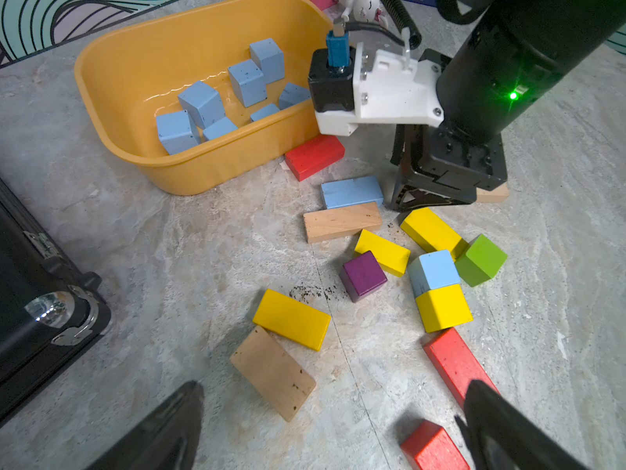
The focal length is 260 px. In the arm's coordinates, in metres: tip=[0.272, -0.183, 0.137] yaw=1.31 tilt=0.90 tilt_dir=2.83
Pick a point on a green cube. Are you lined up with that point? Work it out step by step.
Green cube: pixel (482, 258)
Going straight down, the gripper lands at: (322, 376)
Offset right in the picture ≈ 0.142 m
Offset up in the picture ≈ 0.089 m
Picture right, in the arm's axes = (cos(yaw), sin(yaw)) = (cos(1.31), sin(1.31)) = (0.258, 0.966)
Picture up, in the arm's axes = (-sin(yaw), cos(yaw)) = (-0.966, 0.258)
Move = offset right * picture right + offset up * picture up = 0.142 * (0.258, 0.966) + 0.089 * (-0.966, 0.258) = (-0.049, 0.160) m
Goal = tip + move = (0.272, -0.183) + (-0.049, 0.160) = (0.223, -0.023) m
Length of the move = sqrt((-0.049)^2 + 0.160^2) = 0.167 m
Lined up (within 0.02 m)? 0.167 >= 0.02, so no
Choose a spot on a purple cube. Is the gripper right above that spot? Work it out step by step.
Purple cube: pixel (362, 276)
Going straight down, the gripper lands at: (322, 376)
Offset right in the picture ≈ 0.032 m
Offset up in the picture ≈ 0.072 m
Picture right, in the arm's axes = (cos(yaw), sin(yaw)) = (cos(1.31), sin(1.31)) = (0.258, 0.966)
Picture up, in the arm's axes = (-sin(yaw), cos(yaw)) = (-0.966, 0.258)
Move = offset right * picture right + offset up * picture up = 0.032 * (0.258, 0.966) + 0.072 * (-0.966, 0.258) = (-0.061, 0.049) m
Goal = tip + move = (0.272, -0.183) + (-0.061, 0.049) = (0.211, -0.134) m
Length of the move = sqrt((-0.061)^2 + 0.049^2) = 0.078 m
Lined up (within 0.02 m)? 0.078 >= 0.02, so no
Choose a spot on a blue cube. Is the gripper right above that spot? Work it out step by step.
Blue cube: pixel (245, 74)
Going straight down, the gripper lands at: (322, 376)
Offset right in the picture ≈ -0.092 m
Offset up in the picture ≈ 0.285 m
Picture right, in the arm's axes = (cos(yaw), sin(yaw)) = (cos(1.31), sin(1.31)) = (0.258, 0.966)
Picture up, in the arm's axes = (-sin(yaw), cos(yaw)) = (-0.966, 0.258)
Move = offset right * picture right + offset up * picture up = -0.092 * (0.258, 0.966) + 0.285 * (-0.966, 0.258) = (-0.299, -0.015) m
Goal = tip + move = (0.272, -0.183) + (-0.299, -0.015) = (-0.027, -0.198) m
Length of the move = sqrt((-0.299)^2 + (-0.015)^2) = 0.299 m
Lined up (within 0.02 m)? 0.299 >= 0.02, so no
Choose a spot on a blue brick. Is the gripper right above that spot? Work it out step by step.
Blue brick: pixel (177, 131)
Going straight down, the gripper lands at: (322, 376)
Offset right in the picture ≈ -0.145 m
Offset up in the picture ≈ 0.202 m
Picture right, in the arm's axes = (cos(yaw), sin(yaw)) = (cos(1.31), sin(1.31)) = (0.258, 0.966)
Picture up, in the arm's axes = (-sin(yaw), cos(yaw)) = (-0.966, 0.258)
Move = offset right * picture right + offset up * picture up = -0.145 * (0.258, 0.966) + 0.202 * (-0.966, 0.258) = (-0.233, -0.088) m
Goal = tip + move = (0.272, -0.183) + (-0.233, -0.088) = (0.039, -0.271) m
Length of the move = sqrt((-0.233)^2 + (-0.088)^2) = 0.249 m
Lined up (within 0.02 m)? 0.249 >= 0.02, so no
